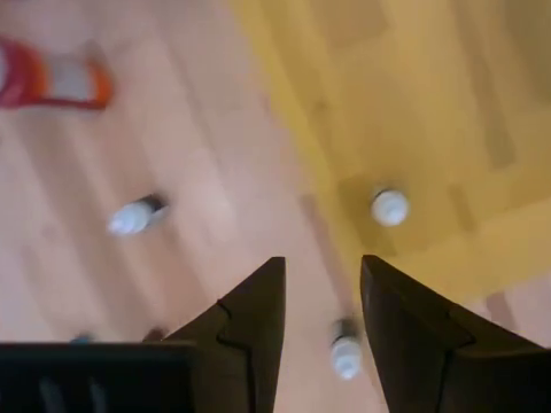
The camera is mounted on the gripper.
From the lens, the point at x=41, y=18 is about 248 mm away.
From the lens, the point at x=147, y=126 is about 252 mm away.
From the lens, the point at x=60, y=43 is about 249 mm away.
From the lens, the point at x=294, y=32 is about 225 mm away.
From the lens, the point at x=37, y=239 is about 281 mm away.
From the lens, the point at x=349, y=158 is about 235 mm away.
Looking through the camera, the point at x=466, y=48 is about 212 mm away.
